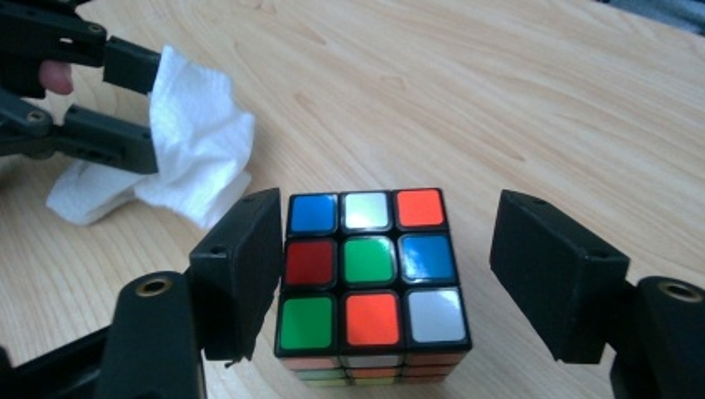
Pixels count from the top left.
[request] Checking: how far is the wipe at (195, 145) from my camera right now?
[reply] 0.168 metres
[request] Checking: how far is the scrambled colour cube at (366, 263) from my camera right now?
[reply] 0.099 metres
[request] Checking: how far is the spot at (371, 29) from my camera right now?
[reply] 0.296 metres
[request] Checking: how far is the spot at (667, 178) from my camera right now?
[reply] 0.192 metres
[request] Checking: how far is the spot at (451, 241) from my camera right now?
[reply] 0.101 metres
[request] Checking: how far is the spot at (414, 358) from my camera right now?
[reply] 0.089 metres
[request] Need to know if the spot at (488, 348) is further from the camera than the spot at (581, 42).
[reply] no
